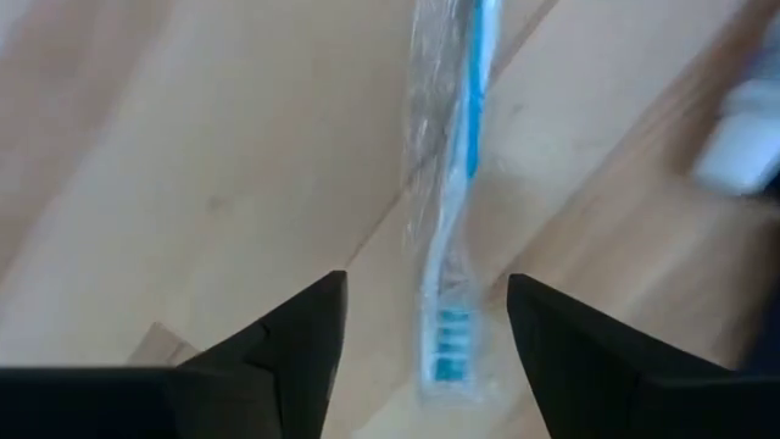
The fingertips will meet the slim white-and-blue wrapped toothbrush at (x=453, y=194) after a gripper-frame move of 0.010 meters right, 0.018 meters up and 0.030 meters forward.
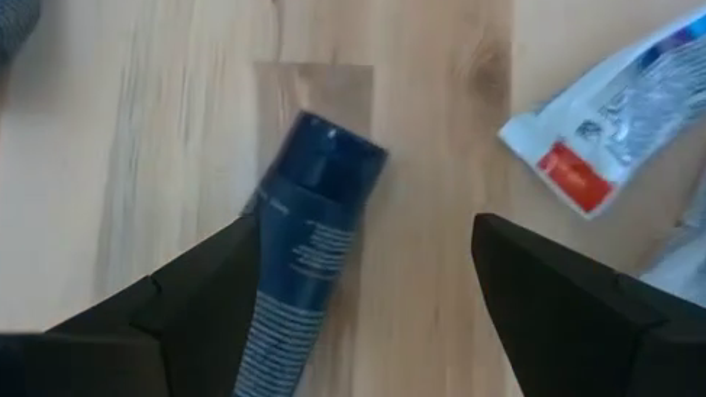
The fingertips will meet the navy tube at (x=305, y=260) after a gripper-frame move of 0.017 meters left, 0.018 meters down and 0.013 meters forward.
